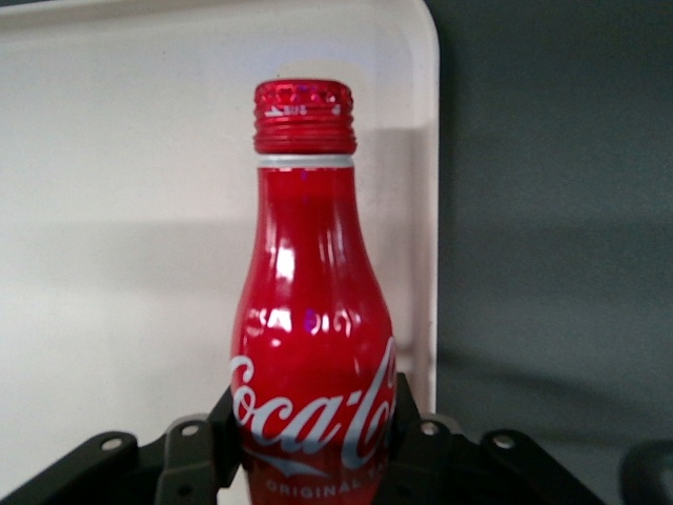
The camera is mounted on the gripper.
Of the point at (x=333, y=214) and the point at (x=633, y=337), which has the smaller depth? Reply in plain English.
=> Depth-wise, of the point at (x=333, y=214) and the point at (x=633, y=337), the nearer is the point at (x=333, y=214).
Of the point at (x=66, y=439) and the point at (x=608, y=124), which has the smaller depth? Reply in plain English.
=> Depth-wise, of the point at (x=66, y=439) and the point at (x=608, y=124), the nearer is the point at (x=608, y=124).
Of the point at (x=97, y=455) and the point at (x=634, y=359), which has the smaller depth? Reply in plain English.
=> Depth-wise, of the point at (x=97, y=455) and the point at (x=634, y=359), the nearer is the point at (x=97, y=455).
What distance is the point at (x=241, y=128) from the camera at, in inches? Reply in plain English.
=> The z-distance from the camera to the point at (x=241, y=128) is 7.2 inches.
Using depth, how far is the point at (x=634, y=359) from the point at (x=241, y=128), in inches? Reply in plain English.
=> The actual distance between the point at (x=634, y=359) and the point at (x=241, y=128) is close to 7.7 inches.
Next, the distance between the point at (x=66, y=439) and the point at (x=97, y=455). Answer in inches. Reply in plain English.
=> Straight-line distance, the point at (x=66, y=439) to the point at (x=97, y=455): 6.5 inches.
